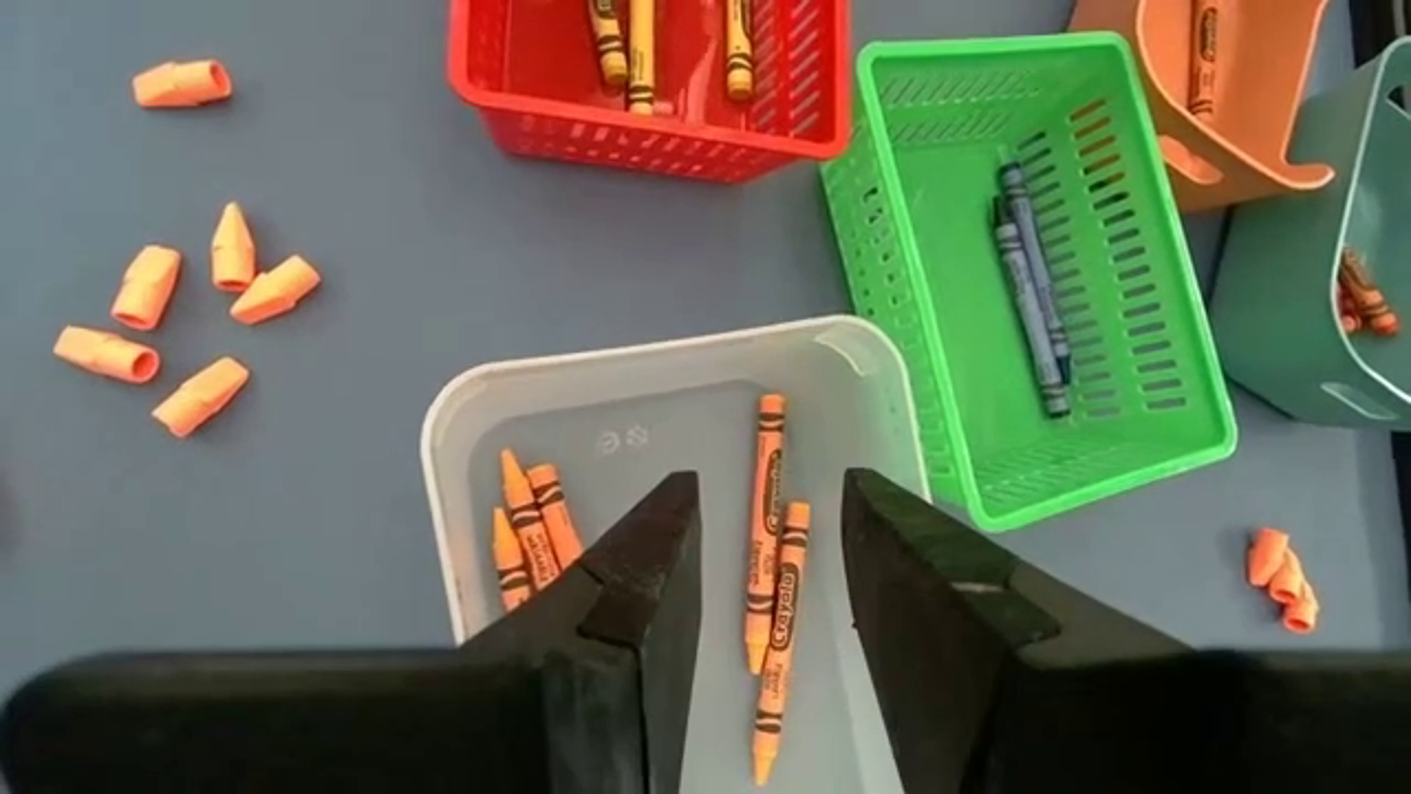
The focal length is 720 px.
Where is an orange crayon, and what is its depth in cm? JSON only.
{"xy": [525, 521], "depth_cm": 21.8}
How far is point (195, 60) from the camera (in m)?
0.216
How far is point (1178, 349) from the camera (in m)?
0.249
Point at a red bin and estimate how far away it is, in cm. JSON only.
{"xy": [521, 62], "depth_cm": 24.1}
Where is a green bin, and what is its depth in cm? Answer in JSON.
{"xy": [966, 102], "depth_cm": 25.6}
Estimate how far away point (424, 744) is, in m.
0.035
